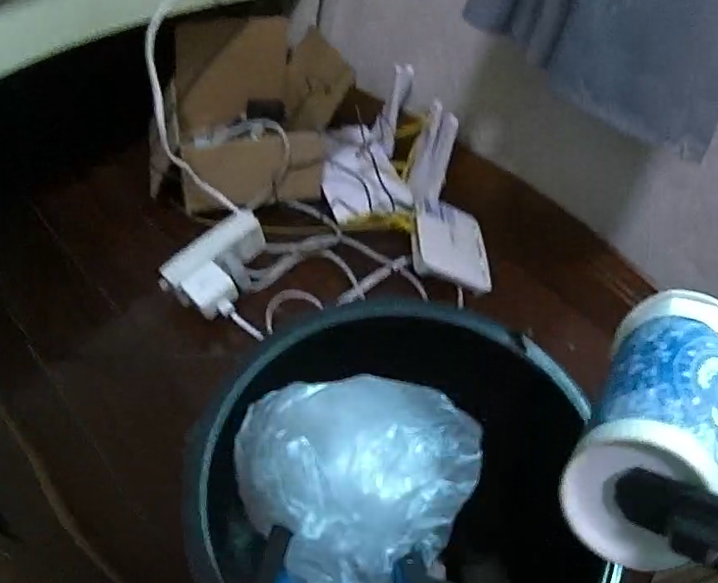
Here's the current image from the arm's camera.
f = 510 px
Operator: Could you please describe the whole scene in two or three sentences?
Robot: A dark round bin stands on a dark wooden floor, with a crinkled clear plastic bag at its opening and a blue-and-white cylindrical object to its right. Behind it are a white power strip, tangled cables, a white device with upright antenna-like parts and a cardboard box. A pale wall with grey-blue fabric hanging in front of it is at the upper right.
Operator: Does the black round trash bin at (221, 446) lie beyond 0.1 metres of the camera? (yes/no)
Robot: Yes
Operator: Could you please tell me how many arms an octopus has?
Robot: An octopus has eight arms.
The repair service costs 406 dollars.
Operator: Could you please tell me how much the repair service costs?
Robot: The repair service costs 406 dollars.
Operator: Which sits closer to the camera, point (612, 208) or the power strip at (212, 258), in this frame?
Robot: The power strip at (212, 258)
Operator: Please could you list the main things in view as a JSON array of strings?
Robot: ["dark round bin", "clear plastic bag", "blue-and-white cylindrical object", "white power strip", "cables", "white device with antenna-like parts", "cardboard box", "grey-blue fabric", "wooden floor"]
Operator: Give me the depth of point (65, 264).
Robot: 0.615 metres
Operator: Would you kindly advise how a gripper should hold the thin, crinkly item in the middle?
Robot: Pinch it gently, without tearing it.
